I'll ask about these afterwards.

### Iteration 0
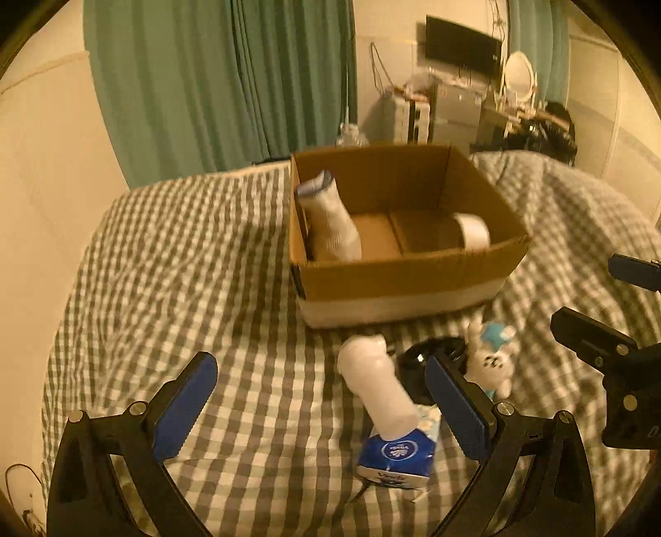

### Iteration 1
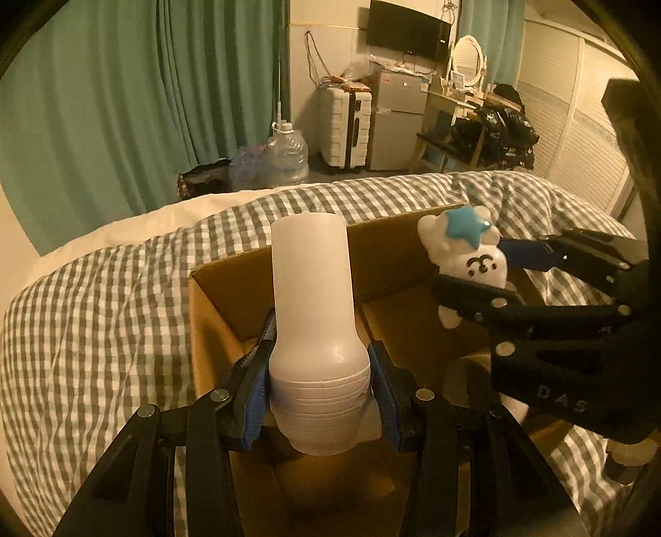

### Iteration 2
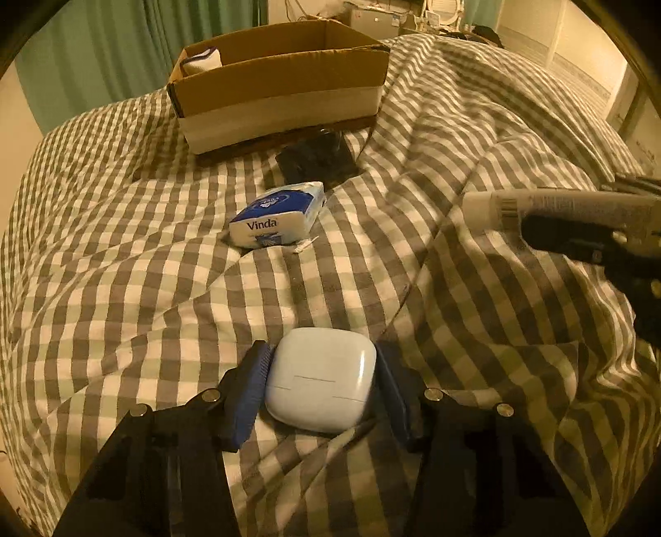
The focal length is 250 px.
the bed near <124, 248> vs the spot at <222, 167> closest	The bed near <124, 248>
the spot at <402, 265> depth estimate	13.0 cm
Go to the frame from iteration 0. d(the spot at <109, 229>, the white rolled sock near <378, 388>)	45.1 cm
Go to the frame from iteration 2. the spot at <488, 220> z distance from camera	9.8 cm
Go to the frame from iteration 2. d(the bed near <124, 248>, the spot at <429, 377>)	19.6 cm
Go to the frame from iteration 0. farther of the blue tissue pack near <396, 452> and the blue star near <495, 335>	The blue star
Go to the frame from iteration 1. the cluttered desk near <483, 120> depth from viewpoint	88.6 cm
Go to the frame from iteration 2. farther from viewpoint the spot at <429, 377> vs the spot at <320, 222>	The spot at <320, 222>
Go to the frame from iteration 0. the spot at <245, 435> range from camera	16.0 cm
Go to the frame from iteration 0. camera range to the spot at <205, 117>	112.8 cm
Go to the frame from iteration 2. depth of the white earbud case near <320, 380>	9.7 cm
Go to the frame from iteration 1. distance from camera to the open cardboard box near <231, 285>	15.9 cm
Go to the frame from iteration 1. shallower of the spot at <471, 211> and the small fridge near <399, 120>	The spot at <471, 211>
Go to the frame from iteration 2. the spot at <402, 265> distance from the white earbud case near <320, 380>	7.3 cm
